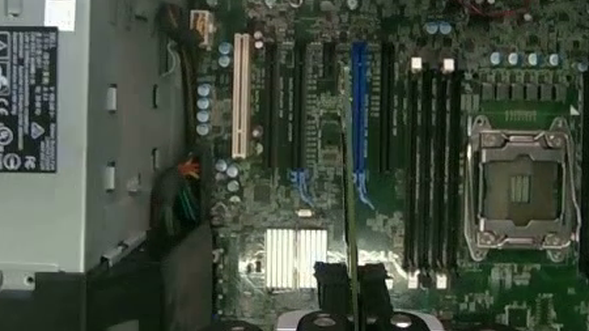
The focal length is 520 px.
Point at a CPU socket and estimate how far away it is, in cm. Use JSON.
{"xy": [520, 202], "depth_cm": 36.3}
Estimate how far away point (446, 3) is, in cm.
36.7
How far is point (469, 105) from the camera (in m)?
0.366
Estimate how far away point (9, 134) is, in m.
0.224
